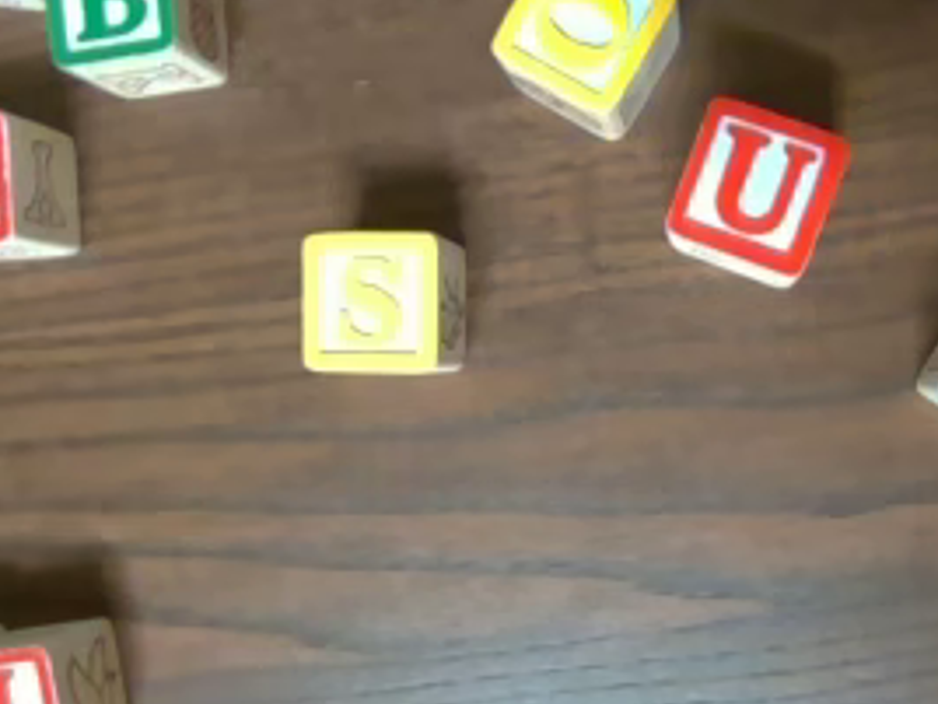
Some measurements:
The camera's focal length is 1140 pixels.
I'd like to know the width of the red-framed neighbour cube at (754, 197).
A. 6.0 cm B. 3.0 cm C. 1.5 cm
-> B
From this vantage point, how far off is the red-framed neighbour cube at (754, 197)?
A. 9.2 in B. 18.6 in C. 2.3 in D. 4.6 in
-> A
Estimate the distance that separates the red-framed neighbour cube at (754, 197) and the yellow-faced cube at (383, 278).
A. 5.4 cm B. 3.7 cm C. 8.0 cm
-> C
